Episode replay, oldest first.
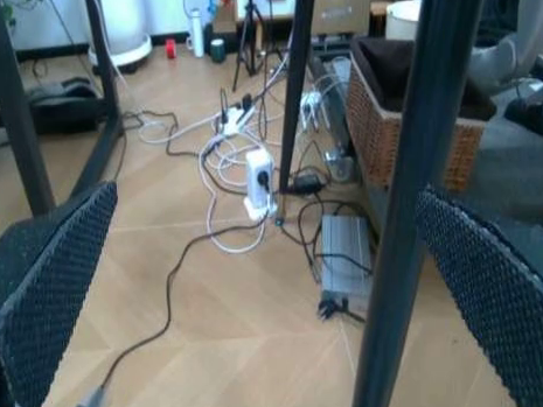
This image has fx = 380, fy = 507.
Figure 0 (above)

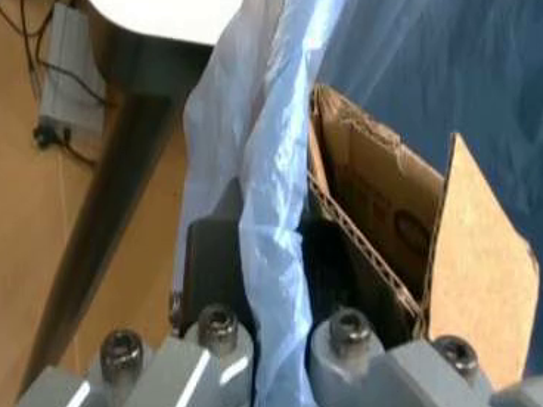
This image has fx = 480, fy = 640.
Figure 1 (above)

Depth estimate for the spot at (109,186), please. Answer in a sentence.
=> Seen from the camera, the spot at (109,186) lies at a depth of 40 cm.
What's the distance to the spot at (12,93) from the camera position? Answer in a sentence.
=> Along the camera's viewing axis, the spot at (12,93) is 98 cm out.
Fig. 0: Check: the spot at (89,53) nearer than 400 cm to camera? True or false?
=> true
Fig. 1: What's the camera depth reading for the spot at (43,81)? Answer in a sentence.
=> The camera is separated from the spot at (43,81) by 102 cm.
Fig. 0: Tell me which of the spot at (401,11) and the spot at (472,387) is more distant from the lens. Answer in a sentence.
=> Seen from the camera, of the spot at (401,11) and the spot at (472,387) the further one is the spot at (401,11).
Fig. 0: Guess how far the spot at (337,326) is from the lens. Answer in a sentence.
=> Looking through the camera, the spot at (337,326) is about 99 cm away.
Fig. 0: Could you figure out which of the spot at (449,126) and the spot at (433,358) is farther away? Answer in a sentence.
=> Out of the spot at (449,126) and the spot at (433,358), the one further from the camera is the spot at (433,358).
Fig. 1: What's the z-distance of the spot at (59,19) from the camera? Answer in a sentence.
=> From where the picture was taken, the spot at (59,19) is about 106 cm away.
